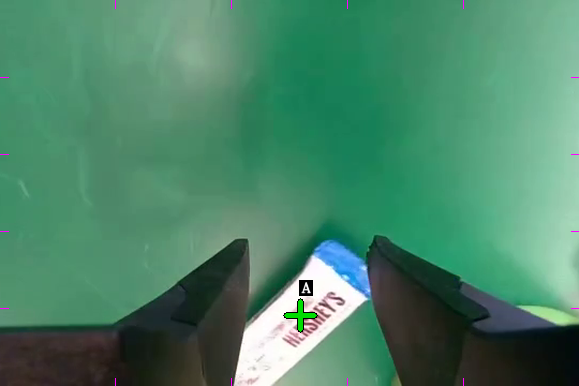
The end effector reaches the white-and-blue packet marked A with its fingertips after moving 0.00m to the left, 0.04m down and 0.02m forward.
